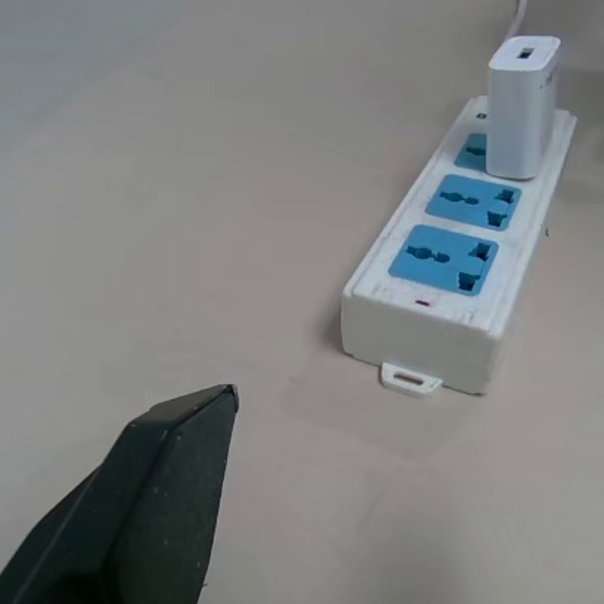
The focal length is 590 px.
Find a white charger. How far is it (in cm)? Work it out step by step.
Position in the image: (524, 63)
Endpoints: (515, 179), (526, 36)
Apparent size = √((526 - 515)² + (179 - 36)²) = 143 px
Real size ≈ 5.8 cm
Depth = focal length × real size / apparent size = 590 × 5.8 / 143 = 23.9 cm
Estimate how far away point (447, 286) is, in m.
0.210
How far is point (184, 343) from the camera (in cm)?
23.9
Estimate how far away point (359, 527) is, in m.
0.187
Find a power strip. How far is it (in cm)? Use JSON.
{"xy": [429, 299], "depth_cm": 20.7}
